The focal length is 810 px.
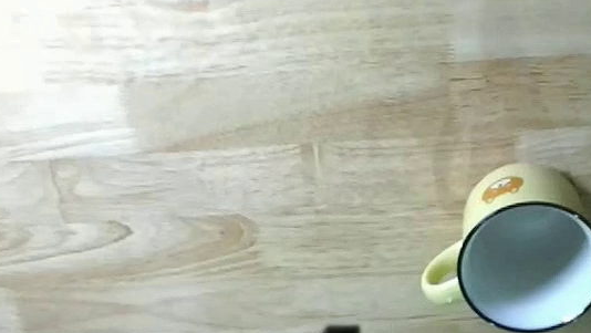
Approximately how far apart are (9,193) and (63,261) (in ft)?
0.21

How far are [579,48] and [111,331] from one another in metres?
0.43

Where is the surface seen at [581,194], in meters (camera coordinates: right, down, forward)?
(0.205, 0.019, 0.562)

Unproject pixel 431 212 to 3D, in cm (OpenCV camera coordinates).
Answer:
(10.0, 3.4, 59.0)

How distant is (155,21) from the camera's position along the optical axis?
576 mm

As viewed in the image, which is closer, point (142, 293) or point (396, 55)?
point (396, 55)

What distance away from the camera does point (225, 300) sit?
64.9 centimetres

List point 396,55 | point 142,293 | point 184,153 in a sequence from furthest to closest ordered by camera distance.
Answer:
point 142,293 → point 184,153 → point 396,55

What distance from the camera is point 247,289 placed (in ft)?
2.11

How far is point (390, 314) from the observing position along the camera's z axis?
24.71 inches

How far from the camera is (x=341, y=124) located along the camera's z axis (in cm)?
57.7

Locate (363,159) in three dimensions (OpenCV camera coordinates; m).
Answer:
(0.049, -0.004, 0.584)

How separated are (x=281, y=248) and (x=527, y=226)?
7.37 inches

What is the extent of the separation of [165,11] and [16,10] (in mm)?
100

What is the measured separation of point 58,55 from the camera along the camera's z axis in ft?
1.96

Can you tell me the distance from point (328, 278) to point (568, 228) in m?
0.19

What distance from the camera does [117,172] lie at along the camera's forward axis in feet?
2.04

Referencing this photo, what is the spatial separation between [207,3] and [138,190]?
0.492ft

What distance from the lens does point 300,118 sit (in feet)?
1.91

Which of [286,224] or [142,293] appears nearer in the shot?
[286,224]

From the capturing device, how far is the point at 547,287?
0.52 metres

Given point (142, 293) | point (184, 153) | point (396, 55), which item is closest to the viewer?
point (396, 55)

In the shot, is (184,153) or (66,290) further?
(66,290)
